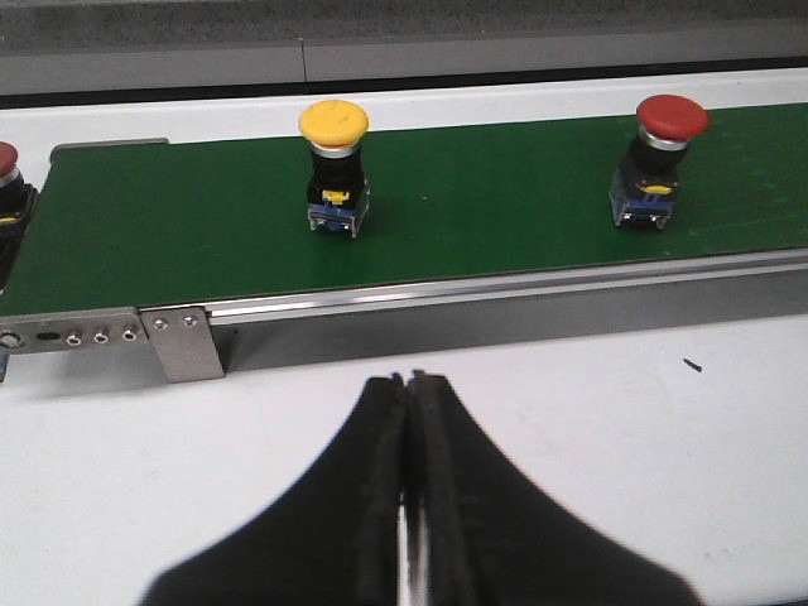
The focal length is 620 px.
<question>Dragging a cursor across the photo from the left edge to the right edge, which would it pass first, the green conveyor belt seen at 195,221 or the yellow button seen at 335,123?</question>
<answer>the green conveyor belt</answer>
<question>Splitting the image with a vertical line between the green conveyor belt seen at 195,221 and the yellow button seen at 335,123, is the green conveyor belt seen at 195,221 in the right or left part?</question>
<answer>left</answer>
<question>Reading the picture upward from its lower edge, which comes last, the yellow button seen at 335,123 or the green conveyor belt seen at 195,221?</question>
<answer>the yellow button</answer>
